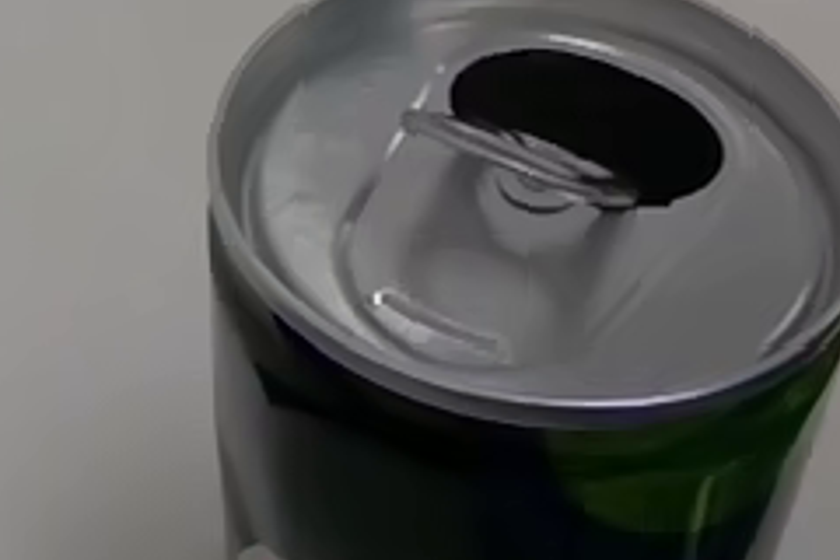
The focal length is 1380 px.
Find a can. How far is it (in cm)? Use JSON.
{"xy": [523, 369], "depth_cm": 9.5}
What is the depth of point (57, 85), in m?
0.274
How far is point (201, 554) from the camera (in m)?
0.197
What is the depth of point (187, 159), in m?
0.261
